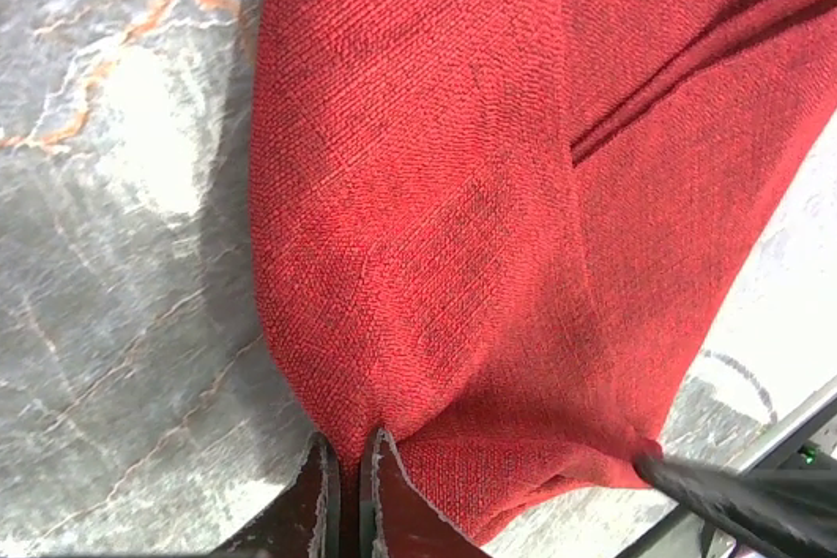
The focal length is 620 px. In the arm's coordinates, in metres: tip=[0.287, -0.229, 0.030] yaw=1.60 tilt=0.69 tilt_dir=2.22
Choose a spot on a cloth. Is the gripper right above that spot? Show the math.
Cloth: at (517, 189)
Spot straight below the gripper: (306, 401)
Gap right in the image ≈ 0.062 m
Gap up in the image ≈ 0.049 m
Image right, in the arm's axes = (cos(yaw), sin(yaw)) = (cos(1.60), sin(1.60)) = (-0.029, 1.000)
Image up, in the arm's axes = (-sin(yaw), cos(yaw)) = (-1.000, -0.029)
Move = gap right × image right + gap up × image up = 0.062 × (-0.029, 1.000) + 0.049 × (-1.000, -0.029) = (-0.051, 0.061) m
Target = tip + move = (0.287, -0.229) + (-0.051, 0.061) = (0.236, -0.168) m
Length of the move = √((-0.051)² + 0.061²) = 0.080 m
Lined up (within 0.02 m)? 0.080 ≥ 0.02, so no
